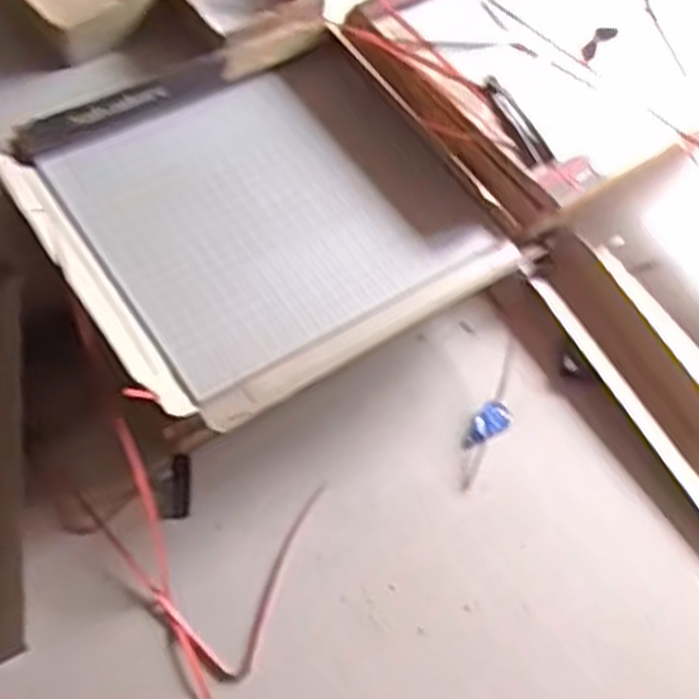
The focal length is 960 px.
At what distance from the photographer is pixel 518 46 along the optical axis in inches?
68.72

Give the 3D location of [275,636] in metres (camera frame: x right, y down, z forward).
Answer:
(-0.098, 0.387, 1.324)

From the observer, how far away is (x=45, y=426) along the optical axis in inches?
56.15

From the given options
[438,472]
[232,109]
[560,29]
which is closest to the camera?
[438,472]

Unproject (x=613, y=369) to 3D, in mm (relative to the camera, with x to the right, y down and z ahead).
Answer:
(438, 34, 1569)

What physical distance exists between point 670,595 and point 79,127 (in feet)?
3.93

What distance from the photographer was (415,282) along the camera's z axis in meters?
1.50

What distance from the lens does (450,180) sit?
1613mm

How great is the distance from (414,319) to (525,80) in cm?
56.8

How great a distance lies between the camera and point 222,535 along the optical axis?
1.43 m

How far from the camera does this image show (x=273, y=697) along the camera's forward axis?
1.30 meters

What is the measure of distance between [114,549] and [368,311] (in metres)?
0.51

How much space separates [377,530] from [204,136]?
28.06 inches

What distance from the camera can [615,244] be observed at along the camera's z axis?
1.64m

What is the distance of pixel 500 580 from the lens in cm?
143.6

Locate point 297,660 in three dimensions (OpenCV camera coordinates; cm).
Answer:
(-6.8, 41.8, 131.8)

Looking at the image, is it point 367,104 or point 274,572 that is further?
point 367,104

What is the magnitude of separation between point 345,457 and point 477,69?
757mm

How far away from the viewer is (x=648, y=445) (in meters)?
1.55

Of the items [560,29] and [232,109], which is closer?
[232,109]

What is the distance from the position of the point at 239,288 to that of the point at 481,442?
453mm

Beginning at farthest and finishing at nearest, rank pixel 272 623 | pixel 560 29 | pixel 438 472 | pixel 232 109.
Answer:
pixel 560 29
pixel 232 109
pixel 438 472
pixel 272 623

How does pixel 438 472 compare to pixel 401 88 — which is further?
pixel 401 88
